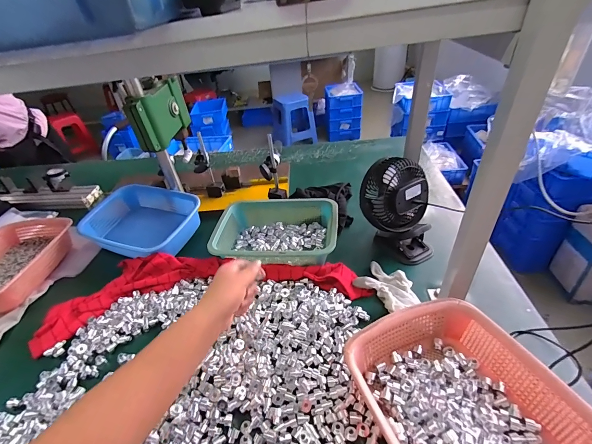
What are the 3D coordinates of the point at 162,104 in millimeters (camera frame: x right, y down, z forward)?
(-316, -275, 726)

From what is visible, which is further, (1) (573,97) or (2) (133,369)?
(1) (573,97)

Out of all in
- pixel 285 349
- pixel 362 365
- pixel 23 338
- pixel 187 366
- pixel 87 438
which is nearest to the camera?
pixel 87 438

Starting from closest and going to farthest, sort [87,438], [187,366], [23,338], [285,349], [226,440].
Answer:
[87,438]
[187,366]
[226,440]
[285,349]
[23,338]

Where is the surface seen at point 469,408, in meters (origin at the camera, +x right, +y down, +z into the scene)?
(0.222, 0.242, 0.407)

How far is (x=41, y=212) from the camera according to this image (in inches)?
35.87

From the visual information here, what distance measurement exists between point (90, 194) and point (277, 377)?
2.831 feet

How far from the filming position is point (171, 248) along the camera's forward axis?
71.2 centimetres

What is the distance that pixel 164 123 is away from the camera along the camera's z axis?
2.407 ft

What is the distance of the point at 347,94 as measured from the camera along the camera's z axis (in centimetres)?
270.2

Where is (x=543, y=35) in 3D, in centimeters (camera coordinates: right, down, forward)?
(22.8, -17.1, 30.6)

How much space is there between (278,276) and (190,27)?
436mm

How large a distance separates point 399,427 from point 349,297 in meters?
0.235

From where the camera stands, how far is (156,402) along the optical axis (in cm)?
33.4

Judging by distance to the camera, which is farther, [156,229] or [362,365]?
[156,229]

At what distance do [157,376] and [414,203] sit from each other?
20.65 inches

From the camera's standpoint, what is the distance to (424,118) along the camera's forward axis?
65.5 cm

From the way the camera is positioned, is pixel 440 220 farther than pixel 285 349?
Yes

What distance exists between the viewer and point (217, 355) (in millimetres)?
504

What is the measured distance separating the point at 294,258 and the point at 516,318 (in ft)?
1.376

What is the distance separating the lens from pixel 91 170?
1.224m

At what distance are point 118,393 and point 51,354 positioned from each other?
337 millimetres

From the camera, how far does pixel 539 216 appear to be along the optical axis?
1343mm
